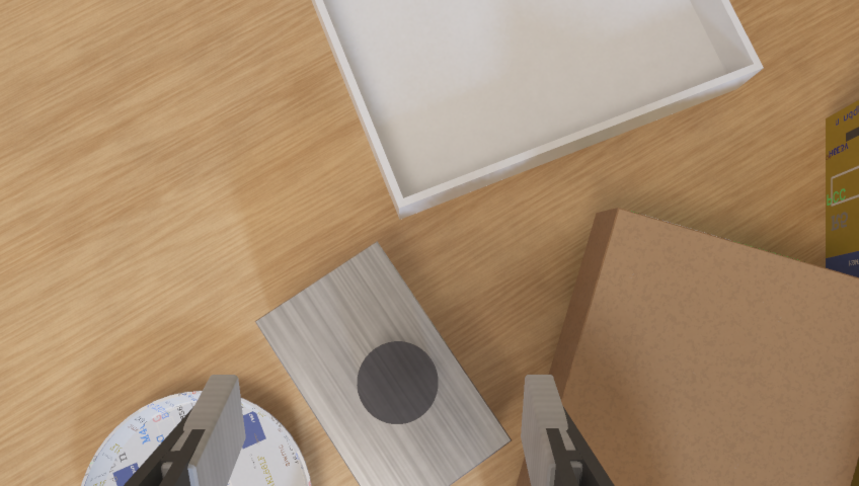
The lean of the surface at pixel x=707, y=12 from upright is 0 deg.
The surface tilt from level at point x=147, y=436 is 0 deg.
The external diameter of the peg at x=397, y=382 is 28 mm.
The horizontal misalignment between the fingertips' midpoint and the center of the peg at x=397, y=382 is 4 mm.
